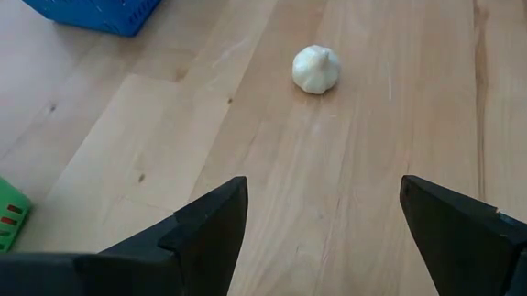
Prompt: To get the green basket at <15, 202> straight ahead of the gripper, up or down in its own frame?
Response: down

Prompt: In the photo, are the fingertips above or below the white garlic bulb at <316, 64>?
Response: Below.

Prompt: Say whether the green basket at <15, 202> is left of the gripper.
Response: Yep.

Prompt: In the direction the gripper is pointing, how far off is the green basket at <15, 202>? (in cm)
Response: 5.7

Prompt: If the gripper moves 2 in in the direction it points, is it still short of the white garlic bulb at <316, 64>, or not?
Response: Yep.

